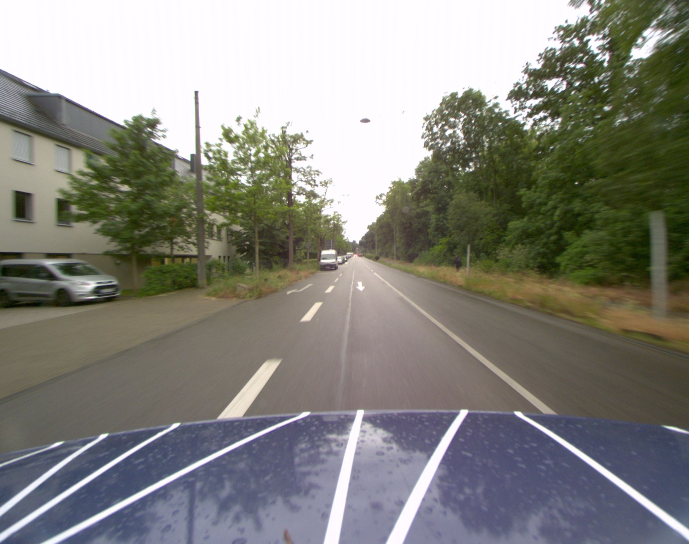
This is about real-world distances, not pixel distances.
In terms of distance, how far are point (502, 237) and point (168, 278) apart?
27388mm

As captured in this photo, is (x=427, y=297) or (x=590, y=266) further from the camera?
(x=590, y=266)

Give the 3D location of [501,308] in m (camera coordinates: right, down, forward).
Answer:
(5.15, 1.18, 9.75)

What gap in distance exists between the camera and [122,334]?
769cm

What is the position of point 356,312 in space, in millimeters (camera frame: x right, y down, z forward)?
(401, 1177, 9149)

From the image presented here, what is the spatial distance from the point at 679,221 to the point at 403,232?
4776cm

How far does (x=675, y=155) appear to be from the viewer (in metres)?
4.54

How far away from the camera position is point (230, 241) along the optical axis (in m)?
30.3

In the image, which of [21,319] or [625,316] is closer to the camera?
[625,316]

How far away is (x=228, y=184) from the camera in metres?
15.7

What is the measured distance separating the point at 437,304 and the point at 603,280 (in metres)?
8.99

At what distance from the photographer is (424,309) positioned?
372 inches

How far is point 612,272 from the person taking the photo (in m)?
12.7

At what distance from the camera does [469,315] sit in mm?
8508

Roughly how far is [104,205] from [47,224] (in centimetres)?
534

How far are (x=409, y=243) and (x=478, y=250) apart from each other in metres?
27.1

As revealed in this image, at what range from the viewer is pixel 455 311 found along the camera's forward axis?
29.9 ft

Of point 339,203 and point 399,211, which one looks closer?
point 339,203

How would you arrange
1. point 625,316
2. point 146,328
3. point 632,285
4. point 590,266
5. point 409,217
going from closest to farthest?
point 625,316, point 146,328, point 632,285, point 590,266, point 409,217

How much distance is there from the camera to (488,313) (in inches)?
357

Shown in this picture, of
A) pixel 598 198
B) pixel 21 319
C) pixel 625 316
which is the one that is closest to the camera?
pixel 598 198

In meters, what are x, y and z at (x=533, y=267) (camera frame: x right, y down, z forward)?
(12.32, -0.28, 19.19)

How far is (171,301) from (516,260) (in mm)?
20369
